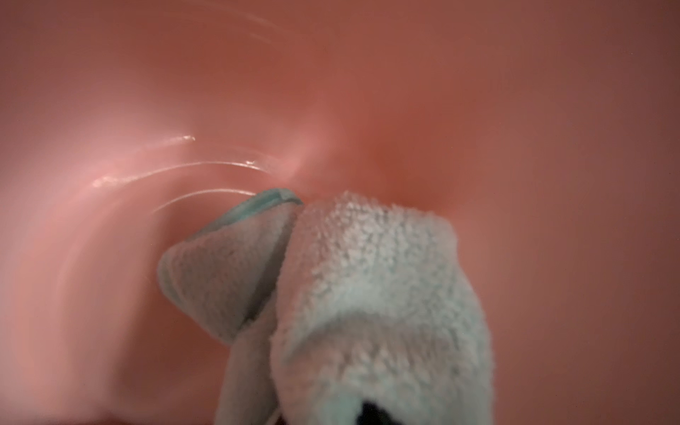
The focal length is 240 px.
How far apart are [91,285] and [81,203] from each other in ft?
0.093

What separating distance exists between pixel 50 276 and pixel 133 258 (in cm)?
2.4

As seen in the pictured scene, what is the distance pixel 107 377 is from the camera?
89mm

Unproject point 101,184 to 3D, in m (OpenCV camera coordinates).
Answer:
(-0.083, -0.008, 0.086)

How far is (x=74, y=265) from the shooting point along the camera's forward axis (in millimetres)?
82

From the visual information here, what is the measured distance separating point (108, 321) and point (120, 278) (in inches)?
0.58

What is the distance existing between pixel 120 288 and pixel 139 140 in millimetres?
54

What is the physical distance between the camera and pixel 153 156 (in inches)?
3.73

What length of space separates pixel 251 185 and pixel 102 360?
82mm

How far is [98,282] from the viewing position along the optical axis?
0.289 feet

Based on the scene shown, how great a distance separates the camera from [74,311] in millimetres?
85

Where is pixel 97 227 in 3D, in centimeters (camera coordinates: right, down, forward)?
(-8.4, 0.6, 8.5)

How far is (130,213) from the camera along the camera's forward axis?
92mm

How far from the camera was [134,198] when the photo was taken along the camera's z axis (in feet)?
0.307

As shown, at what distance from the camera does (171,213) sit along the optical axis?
102mm

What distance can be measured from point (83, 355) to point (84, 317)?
0.039 ft

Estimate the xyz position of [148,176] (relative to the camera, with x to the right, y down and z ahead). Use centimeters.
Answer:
(-7.4, -1.2, 9.6)

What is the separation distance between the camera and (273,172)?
0.375 feet
